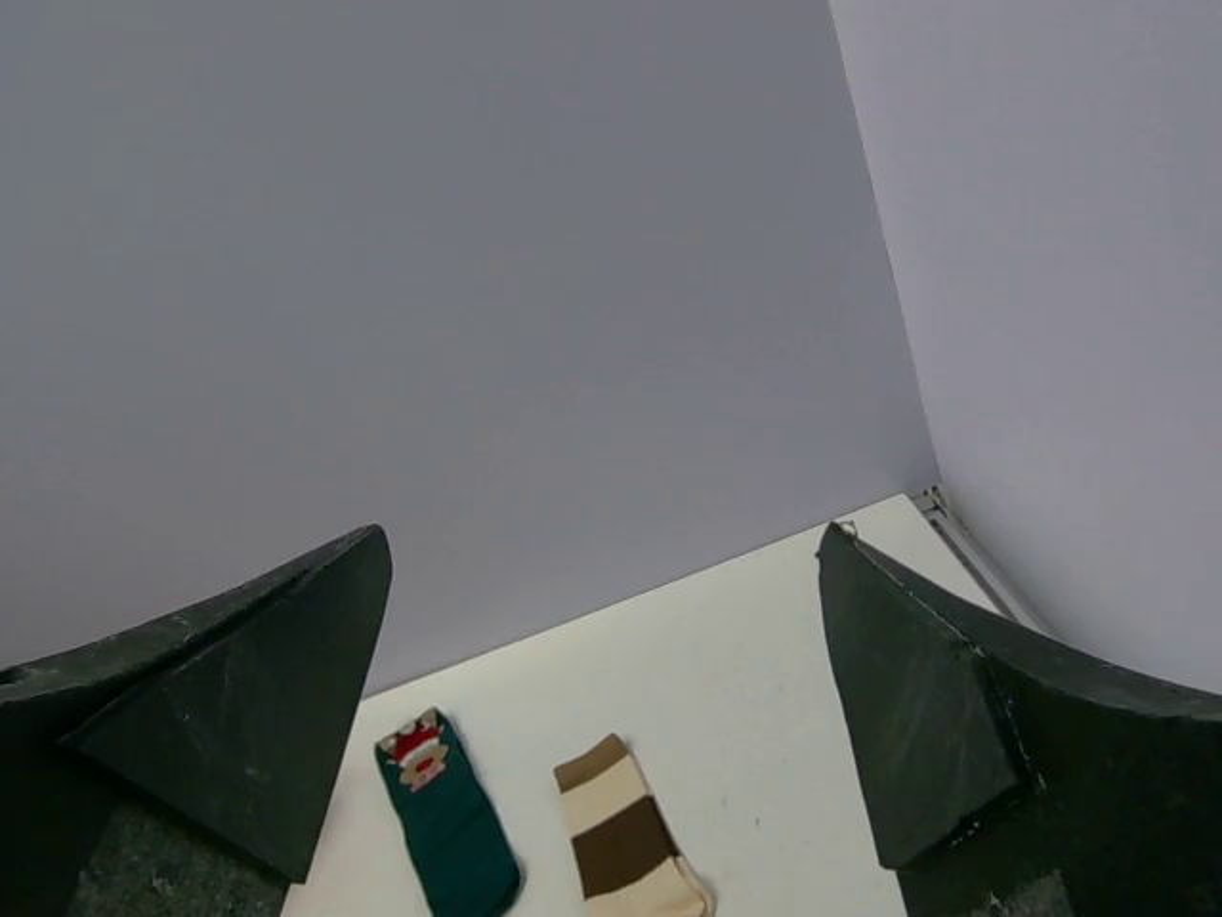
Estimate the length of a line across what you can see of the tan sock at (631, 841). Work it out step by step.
True size ≈ 8.0 cm
Endpoints: (579, 871), (663, 824)
Apparent size = √((663 - 579)² + (871 - 824)²) = 96 px
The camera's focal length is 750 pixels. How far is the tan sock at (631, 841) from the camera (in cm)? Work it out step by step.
Distance from the camera = focal length × true size / apparent size = 750 × 8.0 / 96 = 62.5 cm
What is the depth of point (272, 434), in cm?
74.3
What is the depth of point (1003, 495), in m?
0.698
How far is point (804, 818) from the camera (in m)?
0.596
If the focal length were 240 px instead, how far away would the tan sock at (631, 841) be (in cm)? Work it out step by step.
Distance from the camera = focal length × true size / apparent size = 240 × 8.0 / 96 = 20.0 cm
